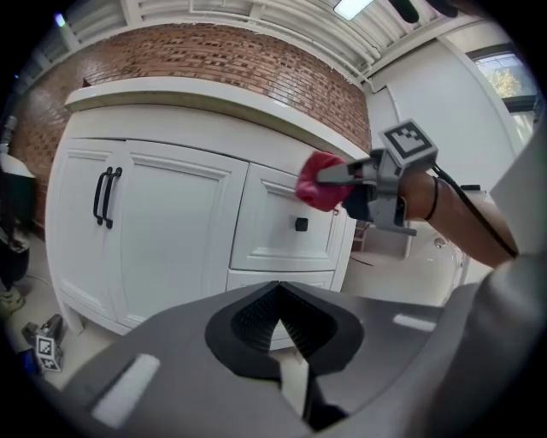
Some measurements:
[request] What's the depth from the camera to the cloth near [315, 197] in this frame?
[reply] 8.6in
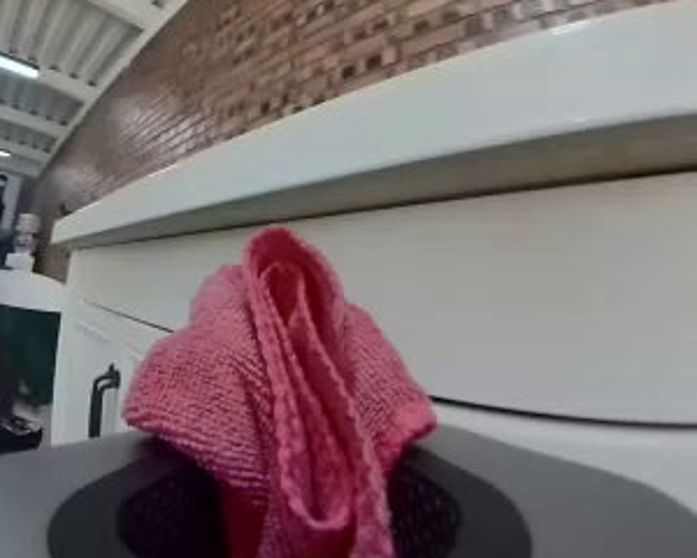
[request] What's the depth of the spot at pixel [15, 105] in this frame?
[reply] 109.9in
